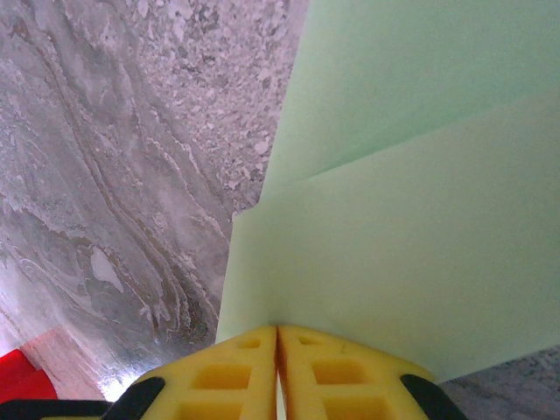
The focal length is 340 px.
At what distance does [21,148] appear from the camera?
0.147 meters

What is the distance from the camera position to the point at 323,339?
0.259ft

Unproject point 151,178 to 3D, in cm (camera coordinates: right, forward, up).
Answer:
(-3.9, 10.2, 1.0)

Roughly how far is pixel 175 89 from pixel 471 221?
7.2cm

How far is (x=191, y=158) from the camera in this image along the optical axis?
0.294 feet

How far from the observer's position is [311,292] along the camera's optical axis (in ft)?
0.260

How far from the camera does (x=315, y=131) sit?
0.066m

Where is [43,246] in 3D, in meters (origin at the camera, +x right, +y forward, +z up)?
(-0.120, 0.171, -0.018)

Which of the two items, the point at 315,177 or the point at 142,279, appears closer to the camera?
the point at 315,177

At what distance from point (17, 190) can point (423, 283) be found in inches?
7.43

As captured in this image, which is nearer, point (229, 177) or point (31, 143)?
point (229, 177)

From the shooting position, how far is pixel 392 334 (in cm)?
7.0

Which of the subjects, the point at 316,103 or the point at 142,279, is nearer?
the point at 316,103

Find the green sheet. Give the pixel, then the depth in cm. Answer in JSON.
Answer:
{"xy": [420, 219], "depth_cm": 6.0}

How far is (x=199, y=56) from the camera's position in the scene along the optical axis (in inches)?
3.03

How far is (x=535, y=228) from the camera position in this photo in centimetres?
5.1

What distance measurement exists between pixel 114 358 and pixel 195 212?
11.9cm

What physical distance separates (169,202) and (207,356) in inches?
1.87
